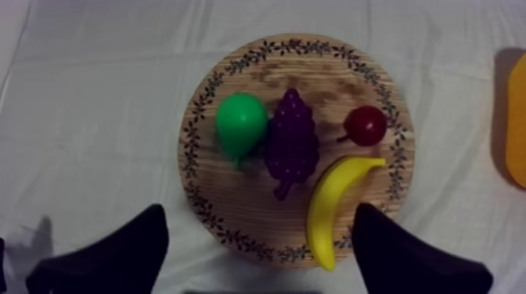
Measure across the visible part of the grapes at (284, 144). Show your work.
True size ~ 6.1 cm
Opposite edges: (264, 149), (317, 138)
Apparent size = sqrt((317 - 264)**2 + (149 - 138)**2) = 54 px
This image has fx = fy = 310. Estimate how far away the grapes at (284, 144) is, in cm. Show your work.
Distance = focal length * true size / apparent size = 310 * 6.1 / 54 = 35.0 cm
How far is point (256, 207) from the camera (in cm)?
37.7
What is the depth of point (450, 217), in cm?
34.2
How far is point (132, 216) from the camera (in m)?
0.402
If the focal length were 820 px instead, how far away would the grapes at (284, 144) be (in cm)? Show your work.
Distance = focal length * true size / apparent size = 820 * 6.1 / 54 = 92.6 cm
